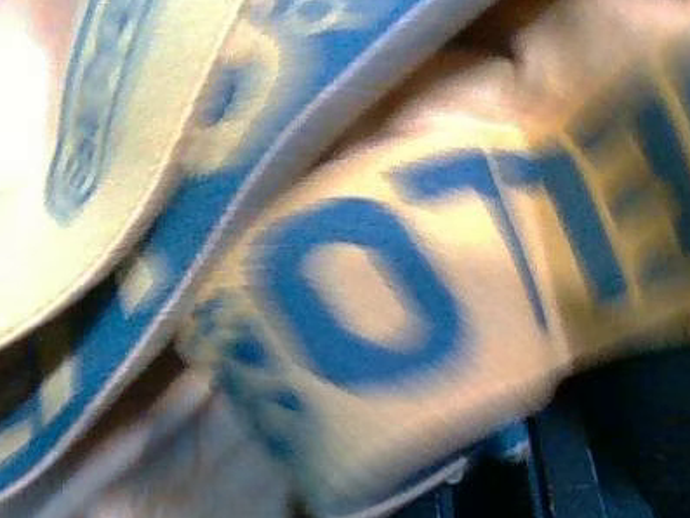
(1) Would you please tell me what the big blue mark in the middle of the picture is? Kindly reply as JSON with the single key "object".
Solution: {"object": "a letter O or number zero"}
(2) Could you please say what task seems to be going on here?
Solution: Some pale, cloth-like items seem to be being handled or approached up close, though the blur makes the exact task unclear.
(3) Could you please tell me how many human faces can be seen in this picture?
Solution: There are no human faces to be seen in this picture.
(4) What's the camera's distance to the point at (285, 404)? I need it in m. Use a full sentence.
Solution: Looking through the camera, the point at (285, 404) is about 0.063 m away.
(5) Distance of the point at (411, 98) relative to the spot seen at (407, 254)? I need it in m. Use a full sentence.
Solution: The segment joining the spot seen at (407, 254) and the point at (411, 98) has a length of 0.016 m.
